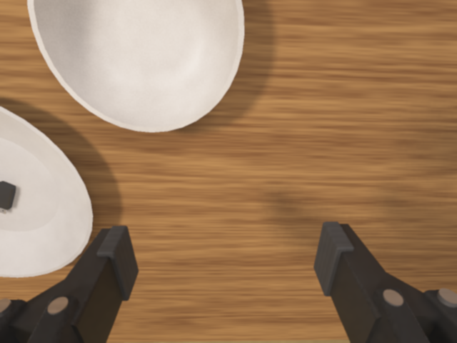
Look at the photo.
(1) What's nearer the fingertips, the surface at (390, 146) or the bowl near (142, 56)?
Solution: the bowl near (142, 56)
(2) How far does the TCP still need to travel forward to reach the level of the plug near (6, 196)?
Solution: 10.2 centimeters
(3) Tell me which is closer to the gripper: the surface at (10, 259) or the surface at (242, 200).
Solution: the surface at (242, 200)
